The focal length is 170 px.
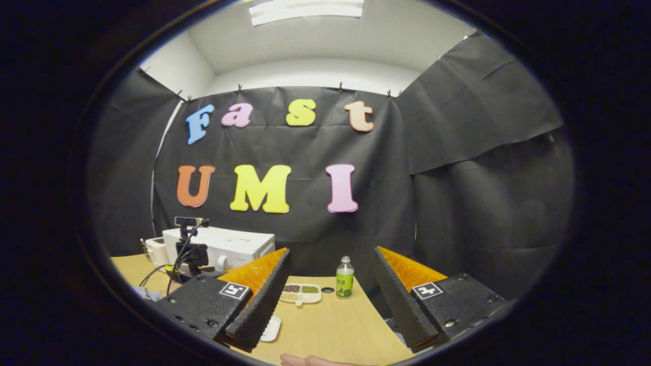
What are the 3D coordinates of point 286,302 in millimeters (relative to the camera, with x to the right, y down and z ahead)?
(-150, 482, 438)

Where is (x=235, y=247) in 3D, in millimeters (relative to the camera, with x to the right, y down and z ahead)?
(-304, 229, 443)

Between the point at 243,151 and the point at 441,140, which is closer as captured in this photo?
the point at 441,140

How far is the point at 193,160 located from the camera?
2.544 feet

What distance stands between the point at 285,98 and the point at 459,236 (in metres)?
1.35

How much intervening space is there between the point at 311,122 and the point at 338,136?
0.20 meters

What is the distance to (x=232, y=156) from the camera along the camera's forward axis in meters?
0.86

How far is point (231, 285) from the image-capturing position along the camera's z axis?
0.07m

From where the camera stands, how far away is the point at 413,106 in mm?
823

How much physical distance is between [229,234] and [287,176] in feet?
1.51

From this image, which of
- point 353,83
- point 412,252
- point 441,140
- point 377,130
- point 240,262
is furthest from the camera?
point 353,83

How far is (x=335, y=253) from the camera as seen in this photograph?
805mm

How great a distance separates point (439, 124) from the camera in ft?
2.08

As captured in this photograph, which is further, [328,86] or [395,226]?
[328,86]

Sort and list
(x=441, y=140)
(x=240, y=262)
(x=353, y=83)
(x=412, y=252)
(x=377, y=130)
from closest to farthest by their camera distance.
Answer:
(x=240, y=262), (x=441, y=140), (x=412, y=252), (x=377, y=130), (x=353, y=83)

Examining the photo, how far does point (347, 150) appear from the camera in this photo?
0.92 meters

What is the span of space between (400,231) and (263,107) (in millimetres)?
1244

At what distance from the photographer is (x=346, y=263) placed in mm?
513

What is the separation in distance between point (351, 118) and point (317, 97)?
30.9 centimetres

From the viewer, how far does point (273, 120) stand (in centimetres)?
92.4

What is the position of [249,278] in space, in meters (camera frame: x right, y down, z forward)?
(-0.053, 0.071, 0.085)

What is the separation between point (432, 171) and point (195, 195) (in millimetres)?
1358

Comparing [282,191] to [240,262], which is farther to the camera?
[282,191]
